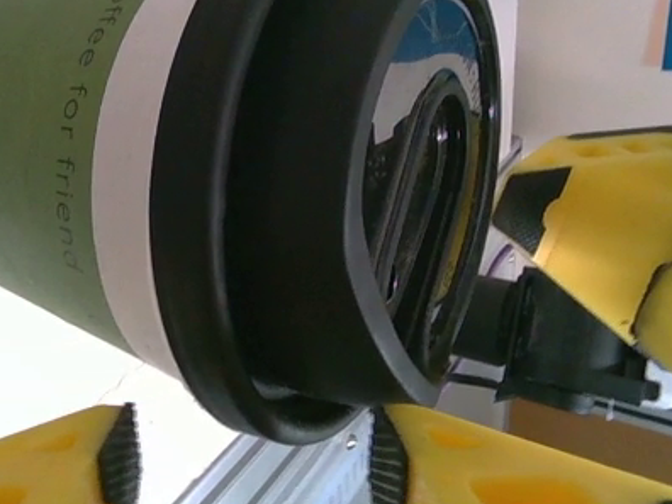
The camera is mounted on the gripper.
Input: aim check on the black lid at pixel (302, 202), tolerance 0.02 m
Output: nope
